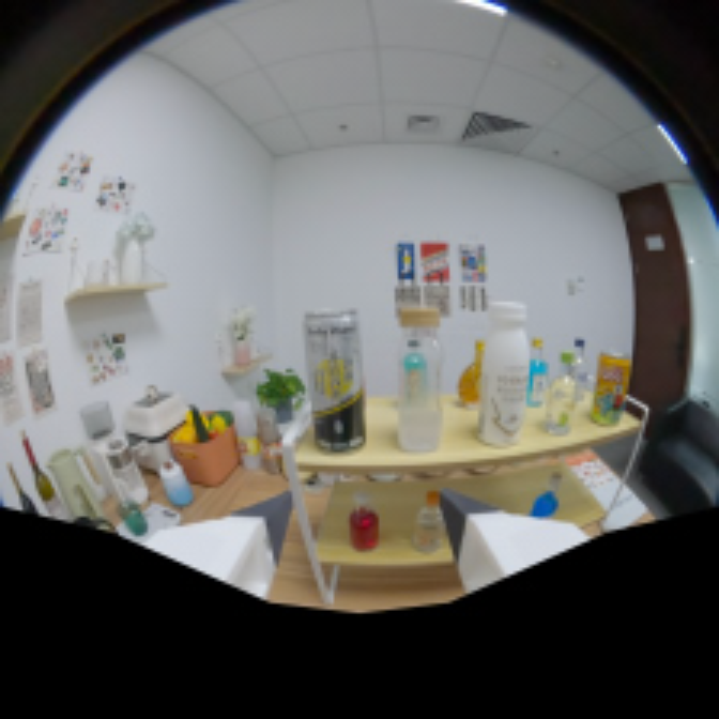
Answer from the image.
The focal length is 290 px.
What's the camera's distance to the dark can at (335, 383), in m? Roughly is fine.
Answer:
0.26 m
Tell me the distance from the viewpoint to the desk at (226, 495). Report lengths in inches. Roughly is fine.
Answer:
25 in
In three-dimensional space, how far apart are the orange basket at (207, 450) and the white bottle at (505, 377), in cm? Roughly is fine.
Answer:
71 cm
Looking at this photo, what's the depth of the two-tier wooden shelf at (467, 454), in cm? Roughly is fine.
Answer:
26 cm
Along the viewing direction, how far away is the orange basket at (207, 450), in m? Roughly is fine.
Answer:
0.64 m
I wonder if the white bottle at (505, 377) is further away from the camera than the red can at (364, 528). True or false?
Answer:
false
